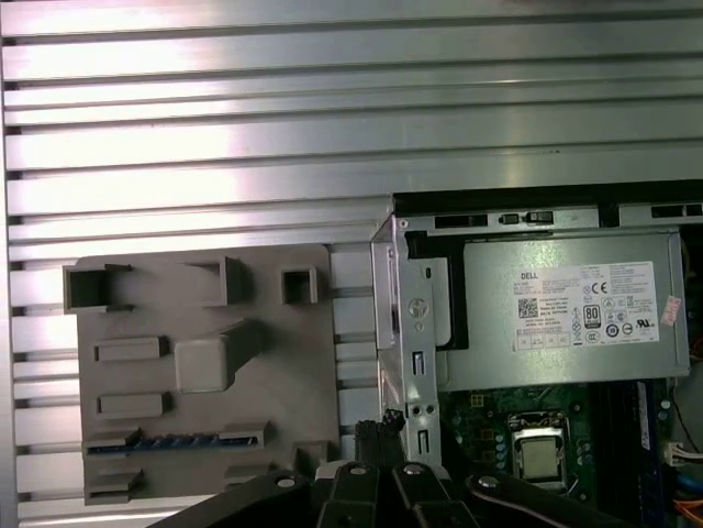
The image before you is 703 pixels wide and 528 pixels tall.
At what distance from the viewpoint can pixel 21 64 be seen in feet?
1.254

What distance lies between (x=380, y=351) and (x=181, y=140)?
0.831 feet

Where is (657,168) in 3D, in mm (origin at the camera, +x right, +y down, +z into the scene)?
(279, -91, 392)

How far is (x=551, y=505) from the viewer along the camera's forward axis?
0.097 metres

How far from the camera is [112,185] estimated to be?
14.95 inches

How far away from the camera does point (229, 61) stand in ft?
1.263

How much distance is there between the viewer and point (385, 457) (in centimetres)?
13.8

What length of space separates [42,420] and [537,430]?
1.390 feet

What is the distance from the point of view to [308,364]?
0.372 meters

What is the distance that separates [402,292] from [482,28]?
30.7 centimetres

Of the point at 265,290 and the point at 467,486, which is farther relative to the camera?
the point at 265,290

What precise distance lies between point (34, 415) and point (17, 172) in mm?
213

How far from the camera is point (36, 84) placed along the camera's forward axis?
38.3 centimetres

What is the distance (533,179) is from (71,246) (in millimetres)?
414

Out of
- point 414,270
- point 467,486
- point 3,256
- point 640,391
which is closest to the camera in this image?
point 467,486

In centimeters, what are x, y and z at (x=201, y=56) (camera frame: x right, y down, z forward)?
(-13.4, -18.9, 38.5)

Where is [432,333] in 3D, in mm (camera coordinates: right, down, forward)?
(39, 31, 211)

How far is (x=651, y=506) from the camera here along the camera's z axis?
34.6 centimetres

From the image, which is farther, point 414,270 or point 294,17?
point 294,17

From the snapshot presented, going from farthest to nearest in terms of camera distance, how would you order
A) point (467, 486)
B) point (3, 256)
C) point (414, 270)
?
point (3, 256) → point (414, 270) → point (467, 486)

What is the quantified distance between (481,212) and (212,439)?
28.2 centimetres

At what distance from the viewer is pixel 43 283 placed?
1.234 feet
